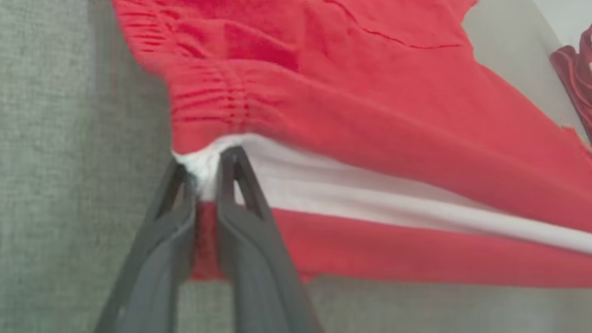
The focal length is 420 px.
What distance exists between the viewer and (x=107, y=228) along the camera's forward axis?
12.2 centimetres

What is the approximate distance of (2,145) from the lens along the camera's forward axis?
0.347ft

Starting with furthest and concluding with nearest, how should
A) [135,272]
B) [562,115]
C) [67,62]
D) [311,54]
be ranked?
[562,115] → [311,54] → [67,62] → [135,272]

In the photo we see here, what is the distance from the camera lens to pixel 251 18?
162 mm

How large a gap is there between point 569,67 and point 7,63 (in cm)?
52.7

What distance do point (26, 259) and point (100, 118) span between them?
49 mm

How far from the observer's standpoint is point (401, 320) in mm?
203

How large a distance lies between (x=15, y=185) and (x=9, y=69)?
0.037 metres

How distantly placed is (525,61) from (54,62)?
16.94 inches

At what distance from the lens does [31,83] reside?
0.115 m

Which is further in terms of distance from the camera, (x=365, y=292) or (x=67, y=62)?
(x=365, y=292)

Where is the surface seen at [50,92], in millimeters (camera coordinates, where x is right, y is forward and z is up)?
(-77, 118, 23)

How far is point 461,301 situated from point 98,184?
195mm

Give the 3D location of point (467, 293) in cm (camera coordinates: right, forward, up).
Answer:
(8.8, 24.4, -6.6)

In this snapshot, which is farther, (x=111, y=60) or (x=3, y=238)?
(x=111, y=60)

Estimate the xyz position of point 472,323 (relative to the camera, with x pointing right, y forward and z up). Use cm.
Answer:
(8.9, 24.1, -8.1)

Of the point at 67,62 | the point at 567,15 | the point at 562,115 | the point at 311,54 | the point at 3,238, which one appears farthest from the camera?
the point at 567,15

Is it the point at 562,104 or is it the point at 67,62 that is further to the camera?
the point at 562,104

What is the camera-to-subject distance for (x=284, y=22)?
170 millimetres

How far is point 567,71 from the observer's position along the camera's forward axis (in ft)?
1.593

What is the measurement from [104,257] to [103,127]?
0.137 feet

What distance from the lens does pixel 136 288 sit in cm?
6.4

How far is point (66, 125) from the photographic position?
0.392 feet
